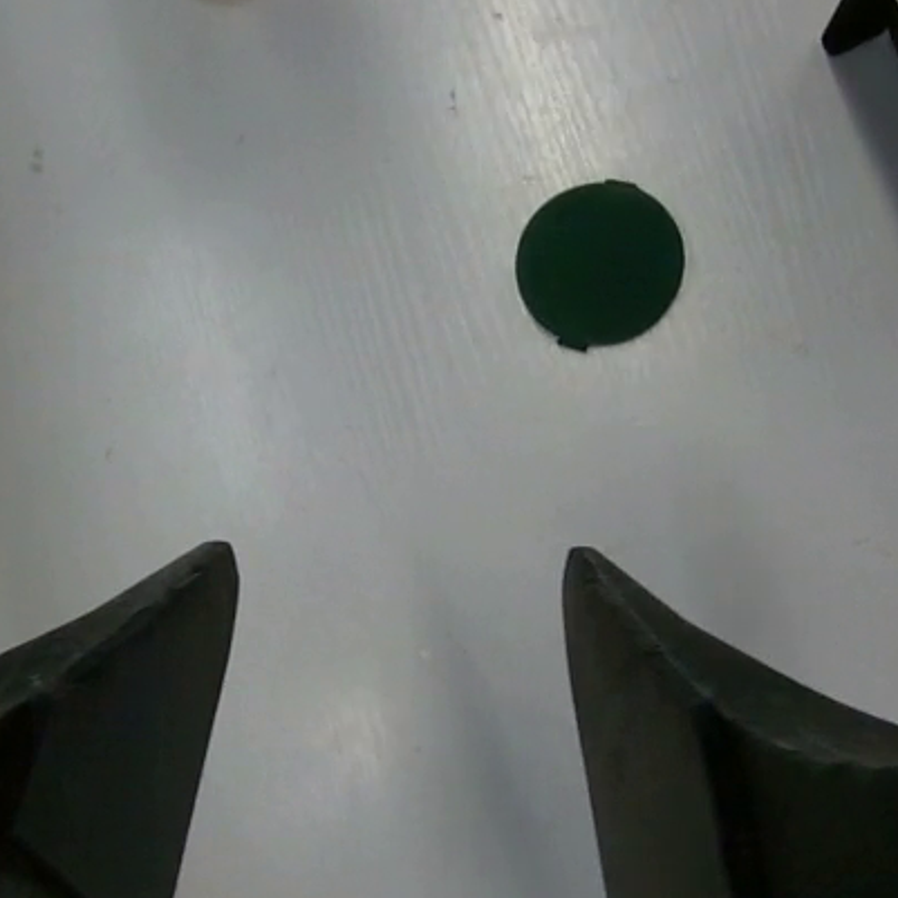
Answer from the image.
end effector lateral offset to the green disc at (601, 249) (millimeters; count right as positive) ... 60
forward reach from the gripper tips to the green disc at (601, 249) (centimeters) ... 15.1
